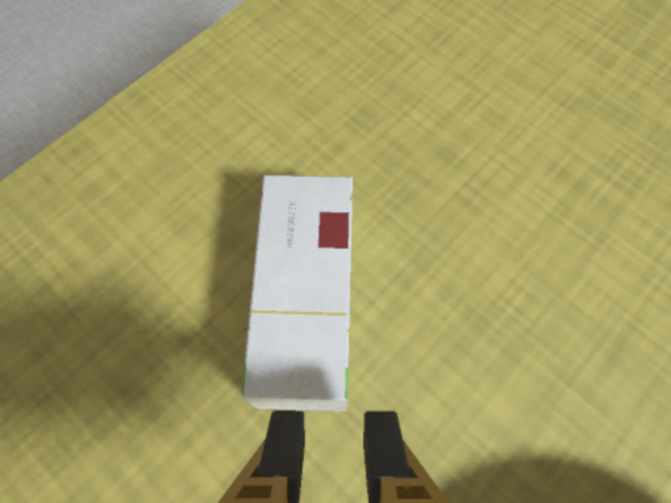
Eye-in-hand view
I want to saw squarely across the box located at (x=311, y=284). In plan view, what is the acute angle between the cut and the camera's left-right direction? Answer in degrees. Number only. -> 3
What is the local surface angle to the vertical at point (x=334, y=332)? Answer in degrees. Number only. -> 90
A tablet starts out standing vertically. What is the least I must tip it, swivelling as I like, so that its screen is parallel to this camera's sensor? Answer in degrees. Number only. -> 67
